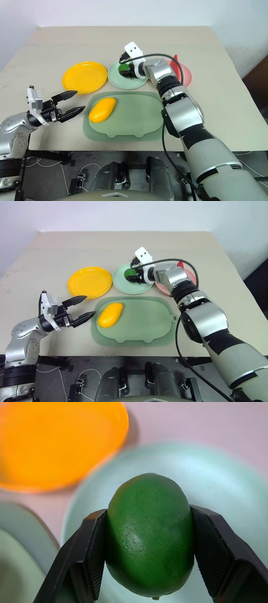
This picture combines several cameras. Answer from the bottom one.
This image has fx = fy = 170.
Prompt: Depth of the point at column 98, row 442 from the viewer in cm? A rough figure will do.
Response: The distance between the lens and the point at column 98, row 442 is 21 centimetres.

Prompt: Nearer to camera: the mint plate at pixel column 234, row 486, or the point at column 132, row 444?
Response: The mint plate at pixel column 234, row 486 and the point at column 132, row 444 differ in depth, and the closer of them is the mint plate at pixel column 234, row 486.

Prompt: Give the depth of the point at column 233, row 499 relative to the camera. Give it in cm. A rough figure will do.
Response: The depth of the point at column 233, row 499 is 16 centimetres.

